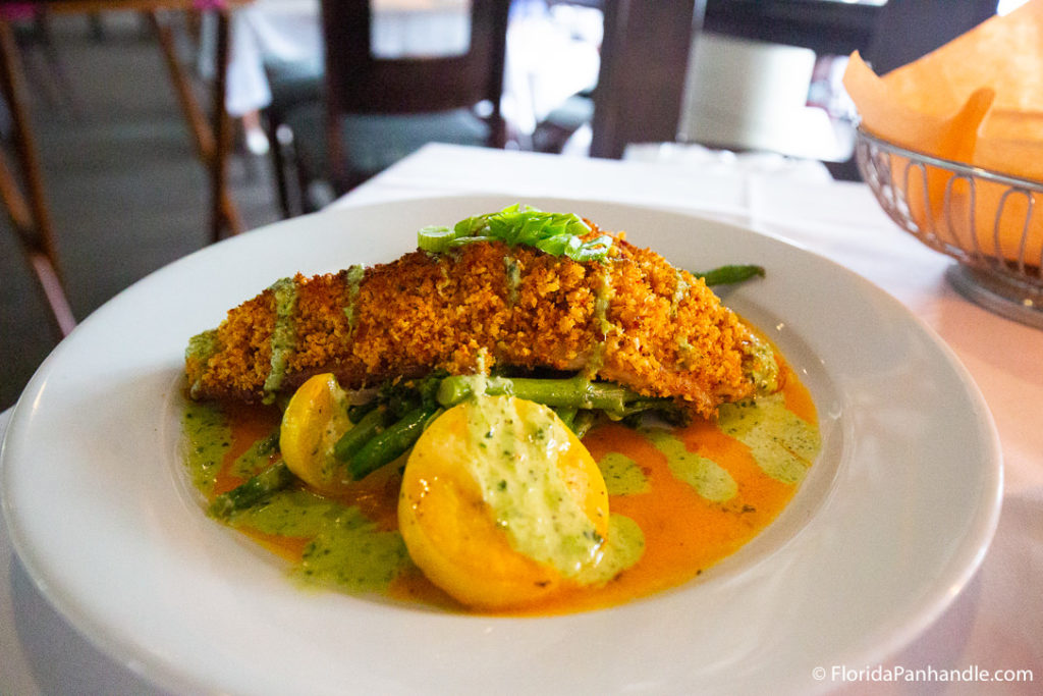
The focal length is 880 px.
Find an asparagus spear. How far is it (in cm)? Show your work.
Pixel: (553, 392)
Endpoints: (440, 386), (671, 400)
Apparent size = √((671 - 440)² + (400 - 386)²) = 231 px
True size ≈ 6.9 cm
Depth = focal length × true size / apparent size = 880 × 6.9 / 231 = 26.3 cm
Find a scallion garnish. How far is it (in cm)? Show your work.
Pixel: (519, 232)
Endpoints: (420, 230), (611, 239)
Apparent size = √((611 - 420)² + (239 - 230)²) = 191 px
True size ≈ 5.8 cm
Depth = focal length × true size / apparent size = 880 × 5.8 / 191 = 26.7 cm
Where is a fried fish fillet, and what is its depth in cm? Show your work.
Pixel: (490, 324)
Endpoints: (189, 345), (745, 324)
Apparent size = √((745 - 189)² + (345 - 324)²) = 556 px
True size ≈ 16.8 cm
Depth = focal length × true size / apparent size = 880 × 16.8 / 556 = 26.6 cm
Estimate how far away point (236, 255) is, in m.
0.309
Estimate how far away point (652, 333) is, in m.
0.267
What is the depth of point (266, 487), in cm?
23.5
